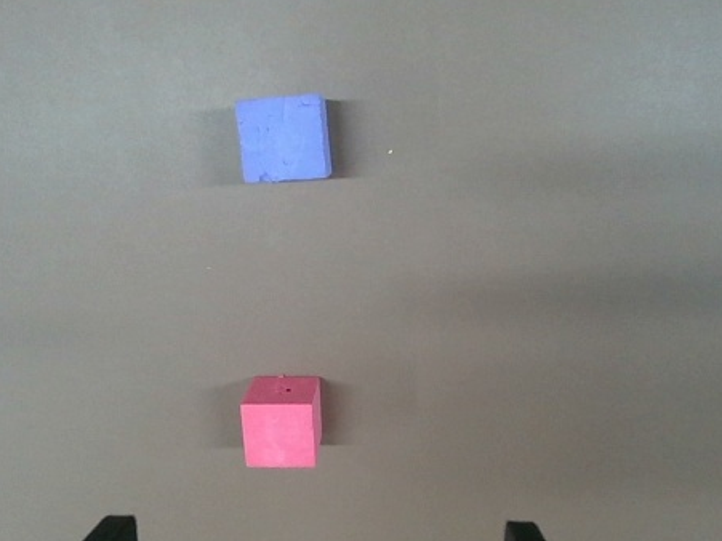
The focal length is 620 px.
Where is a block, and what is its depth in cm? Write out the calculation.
Location: (282, 130)
Endpoints: (241, 142), (329, 135)
Span in pixels = √((329 − 241)² + (142 − 135)²) = 88 px
Real span ≈ 6.4 cm
Distance = focal length × real span ÷ span in pixels = 620 × 6.4 ÷ 88 = 45.1 cm
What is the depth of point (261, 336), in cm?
55.6
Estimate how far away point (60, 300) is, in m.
0.55
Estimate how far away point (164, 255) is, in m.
0.54
